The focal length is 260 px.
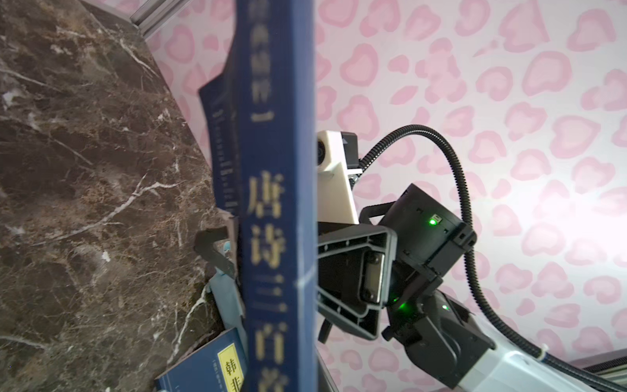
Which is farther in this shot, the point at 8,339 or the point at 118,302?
the point at 118,302

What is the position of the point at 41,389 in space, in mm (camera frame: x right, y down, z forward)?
(-209, 139, 176)

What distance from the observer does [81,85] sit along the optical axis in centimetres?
31.4

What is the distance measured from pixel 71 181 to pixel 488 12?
67.2 cm

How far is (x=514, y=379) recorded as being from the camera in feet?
0.85

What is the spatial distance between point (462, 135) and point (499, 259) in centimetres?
25.8

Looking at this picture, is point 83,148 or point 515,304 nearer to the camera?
point 83,148

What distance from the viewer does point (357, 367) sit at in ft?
2.26

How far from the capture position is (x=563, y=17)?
49.4 cm

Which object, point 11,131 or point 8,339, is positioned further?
point 11,131

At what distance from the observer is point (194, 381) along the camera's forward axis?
0.969ft

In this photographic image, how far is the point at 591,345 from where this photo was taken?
2.022ft

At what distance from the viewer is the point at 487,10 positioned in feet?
1.64

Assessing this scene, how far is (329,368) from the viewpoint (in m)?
0.70

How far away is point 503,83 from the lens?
52.4 cm

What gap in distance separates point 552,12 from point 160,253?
714 millimetres

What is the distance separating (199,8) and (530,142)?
0.69 meters

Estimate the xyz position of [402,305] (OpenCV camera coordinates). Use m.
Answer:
(0.086, 0.102, 0.271)

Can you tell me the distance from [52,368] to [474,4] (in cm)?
72.4

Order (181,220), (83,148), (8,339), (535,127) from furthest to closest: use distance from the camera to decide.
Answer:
(535,127), (181,220), (83,148), (8,339)

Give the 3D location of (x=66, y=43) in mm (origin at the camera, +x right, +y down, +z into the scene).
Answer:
(-329, -190, 317)

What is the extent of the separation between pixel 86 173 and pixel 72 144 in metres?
0.04

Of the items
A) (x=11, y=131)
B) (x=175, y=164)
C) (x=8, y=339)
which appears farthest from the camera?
(x=175, y=164)
